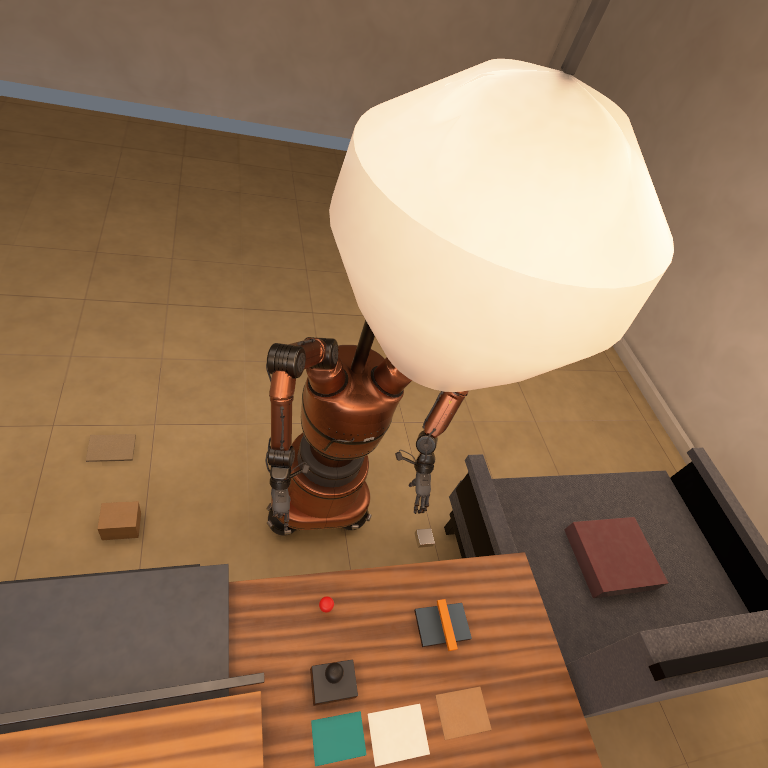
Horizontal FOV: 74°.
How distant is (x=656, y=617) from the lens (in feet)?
7.897

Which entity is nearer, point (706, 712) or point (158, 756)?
point (158, 756)

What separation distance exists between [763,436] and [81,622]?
382.1 cm

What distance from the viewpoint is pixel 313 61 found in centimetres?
510.4

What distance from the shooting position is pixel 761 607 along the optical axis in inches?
98.28

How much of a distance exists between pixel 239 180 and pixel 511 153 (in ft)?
15.596

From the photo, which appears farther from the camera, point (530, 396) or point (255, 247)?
point (255, 247)

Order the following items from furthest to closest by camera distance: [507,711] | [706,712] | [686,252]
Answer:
[686,252] → [706,712] → [507,711]

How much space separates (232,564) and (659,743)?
225.0 cm

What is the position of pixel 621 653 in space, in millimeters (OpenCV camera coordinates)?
(746, 847, 1608)

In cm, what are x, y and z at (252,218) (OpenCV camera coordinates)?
(-112.0, -141.0, 436.0)

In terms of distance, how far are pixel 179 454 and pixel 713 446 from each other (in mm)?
3572

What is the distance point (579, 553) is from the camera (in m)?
2.478

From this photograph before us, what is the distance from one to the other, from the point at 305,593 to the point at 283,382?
75.2cm

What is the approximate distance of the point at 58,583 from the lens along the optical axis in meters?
1.528

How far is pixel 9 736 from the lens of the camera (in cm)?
125.1

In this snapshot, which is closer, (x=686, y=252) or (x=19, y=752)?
(x=19, y=752)

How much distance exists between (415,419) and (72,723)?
2408 mm

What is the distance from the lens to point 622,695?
1.601m

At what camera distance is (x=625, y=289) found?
1.598 ft

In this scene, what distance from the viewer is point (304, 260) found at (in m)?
4.174

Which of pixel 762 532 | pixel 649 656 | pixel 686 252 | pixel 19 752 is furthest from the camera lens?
pixel 686 252

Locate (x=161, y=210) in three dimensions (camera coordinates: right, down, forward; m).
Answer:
(-1.791, -1.397, 4.121)
